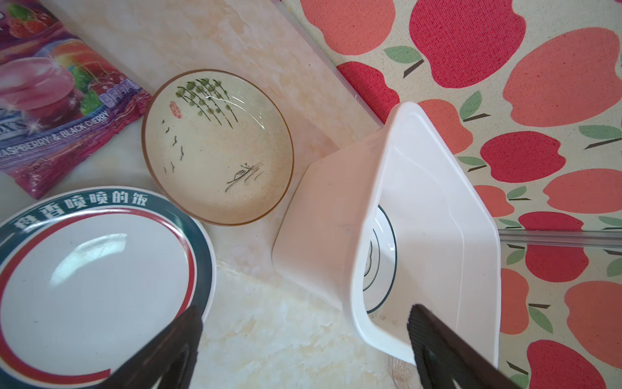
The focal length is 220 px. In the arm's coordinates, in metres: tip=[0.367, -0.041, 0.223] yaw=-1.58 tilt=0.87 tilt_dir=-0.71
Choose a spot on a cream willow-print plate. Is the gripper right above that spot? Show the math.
Cream willow-print plate: at (219, 164)
Spot straight below the gripper: (204, 261)
Gap right in the picture ~ 0.011 m
Gap up in the picture ~ 0.110 m
Picture right, in the arm's axes = (cos(yaw), sin(yaw)) = (cos(-1.58), sin(-1.58)) = (-0.009, -1.000)
Picture up, in the arm's axes = (-sin(yaw), cos(yaw)) = (1.000, -0.009)
Move = gap right * picture right + gap up * picture up = 0.011 * (-0.009, -1.000) + 0.110 * (1.000, -0.009) = (0.110, -0.012) m
Target = tip + move = (0.367, -0.041) + (0.110, -0.012) = (0.477, -0.053) m
Distance to move = sqrt(0.110**2 + (-0.012)**2) = 0.111 m
Lined up (within 0.02 m)? 0.111 >= 0.02, so no
